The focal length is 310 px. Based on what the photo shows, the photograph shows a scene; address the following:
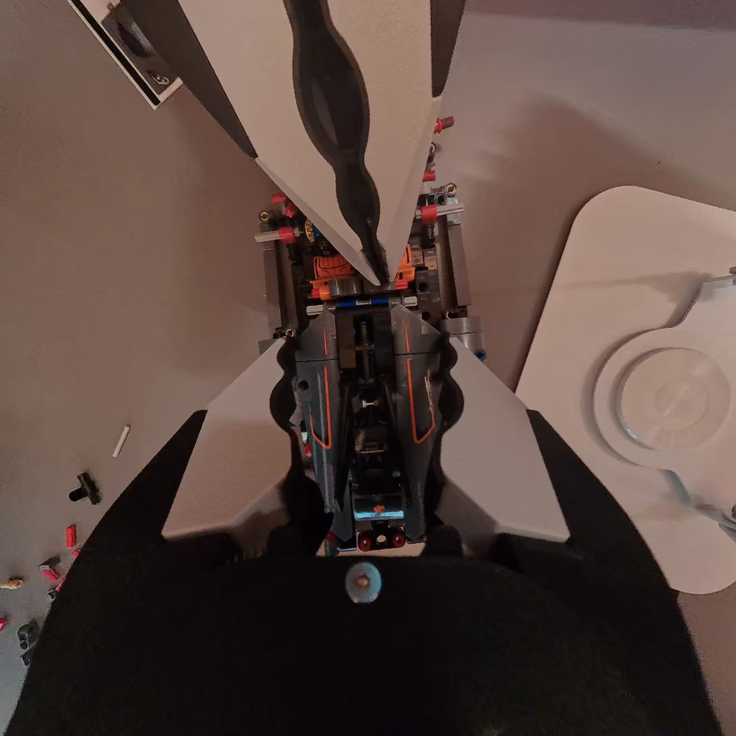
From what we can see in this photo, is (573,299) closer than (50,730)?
No

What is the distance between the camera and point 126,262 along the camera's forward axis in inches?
8.26

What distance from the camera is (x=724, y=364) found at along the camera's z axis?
0.609 feet

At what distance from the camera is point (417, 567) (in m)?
0.051

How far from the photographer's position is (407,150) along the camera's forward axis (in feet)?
0.317

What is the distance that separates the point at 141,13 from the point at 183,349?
169 millimetres

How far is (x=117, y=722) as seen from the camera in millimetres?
37

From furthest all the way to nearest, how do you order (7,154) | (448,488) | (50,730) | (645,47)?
(7,154)
(645,47)
(448,488)
(50,730)

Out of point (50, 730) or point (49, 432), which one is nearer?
point (50, 730)

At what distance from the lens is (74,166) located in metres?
0.206

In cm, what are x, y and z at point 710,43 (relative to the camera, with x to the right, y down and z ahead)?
(19.5, -18.5, 17.8)

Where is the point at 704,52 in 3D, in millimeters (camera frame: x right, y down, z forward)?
(192, -180, 179)

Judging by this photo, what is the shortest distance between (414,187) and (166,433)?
22.1 cm

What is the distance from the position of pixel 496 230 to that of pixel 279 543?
0.671 feet

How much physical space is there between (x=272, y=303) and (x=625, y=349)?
0.708ft

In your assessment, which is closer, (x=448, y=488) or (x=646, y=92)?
(x=448, y=488)

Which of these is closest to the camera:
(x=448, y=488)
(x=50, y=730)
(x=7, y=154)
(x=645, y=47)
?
(x=50, y=730)

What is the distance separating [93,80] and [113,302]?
0.142m

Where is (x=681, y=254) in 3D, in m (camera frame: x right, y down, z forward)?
(0.186, -0.067, 0.185)

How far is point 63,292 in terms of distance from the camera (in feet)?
0.702

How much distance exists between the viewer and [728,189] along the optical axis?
7.23 inches

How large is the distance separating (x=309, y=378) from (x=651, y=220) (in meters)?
0.219

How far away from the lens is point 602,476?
19.8 cm
